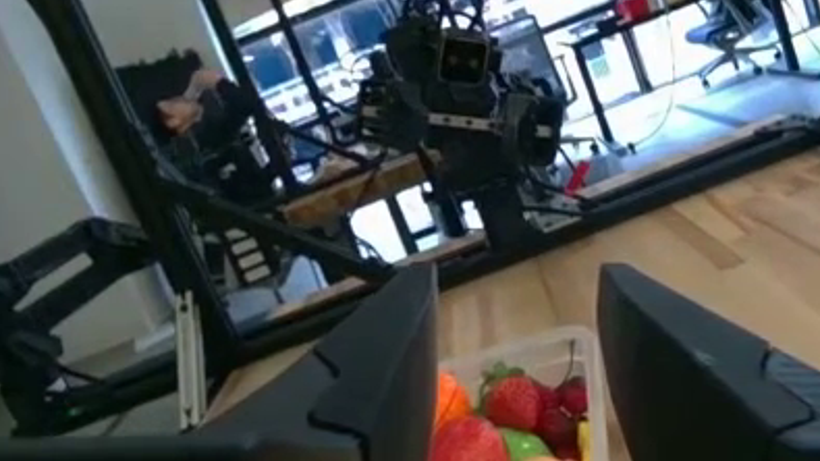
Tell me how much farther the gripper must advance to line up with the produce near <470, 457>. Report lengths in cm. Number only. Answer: 16
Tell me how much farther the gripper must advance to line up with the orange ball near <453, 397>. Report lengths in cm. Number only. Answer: 23
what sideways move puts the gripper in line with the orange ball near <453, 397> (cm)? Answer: 2 to the left
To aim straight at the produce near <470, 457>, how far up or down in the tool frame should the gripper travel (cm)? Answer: 18 down
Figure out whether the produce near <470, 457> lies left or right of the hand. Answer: left
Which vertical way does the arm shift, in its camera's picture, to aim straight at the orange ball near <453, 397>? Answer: down
